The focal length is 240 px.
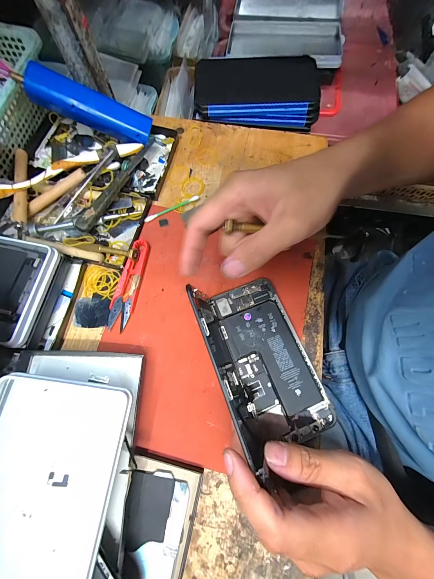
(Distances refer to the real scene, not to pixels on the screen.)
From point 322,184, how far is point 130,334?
221 mm

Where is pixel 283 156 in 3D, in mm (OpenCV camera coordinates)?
(91, -181, 327)

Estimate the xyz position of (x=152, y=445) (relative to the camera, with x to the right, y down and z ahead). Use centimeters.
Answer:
(-6.0, 14.5, 22.6)

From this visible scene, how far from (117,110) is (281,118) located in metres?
0.22

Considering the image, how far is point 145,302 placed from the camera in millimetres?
262

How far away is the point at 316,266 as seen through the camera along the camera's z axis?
282 mm

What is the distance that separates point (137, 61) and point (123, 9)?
0.13 metres

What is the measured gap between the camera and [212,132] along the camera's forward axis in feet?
1.11

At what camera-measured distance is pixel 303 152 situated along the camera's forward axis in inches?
13.16

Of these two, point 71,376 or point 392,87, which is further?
point 392,87

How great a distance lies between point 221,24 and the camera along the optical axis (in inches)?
17.47

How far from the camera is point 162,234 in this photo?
0.29 m

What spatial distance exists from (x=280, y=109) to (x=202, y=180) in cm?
15.0

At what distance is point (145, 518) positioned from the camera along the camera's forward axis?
0.681 ft

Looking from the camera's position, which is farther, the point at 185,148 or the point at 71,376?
the point at 185,148

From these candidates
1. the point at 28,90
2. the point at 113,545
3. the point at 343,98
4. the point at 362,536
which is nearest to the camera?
the point at 362,536

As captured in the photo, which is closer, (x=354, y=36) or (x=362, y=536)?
(x=362, y=536)

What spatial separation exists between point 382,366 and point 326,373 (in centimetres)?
10.3

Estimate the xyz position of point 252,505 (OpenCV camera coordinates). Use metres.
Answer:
(0.020, 0.120, 0.136)

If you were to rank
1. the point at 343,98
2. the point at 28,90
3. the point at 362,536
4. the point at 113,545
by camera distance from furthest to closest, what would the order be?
the point at 343,98, the point at 28,90, the point at 113,545, the point at 362,536

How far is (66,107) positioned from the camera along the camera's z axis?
0.890 feet

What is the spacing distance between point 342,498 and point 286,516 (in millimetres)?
53

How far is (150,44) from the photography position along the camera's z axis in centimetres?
50.6
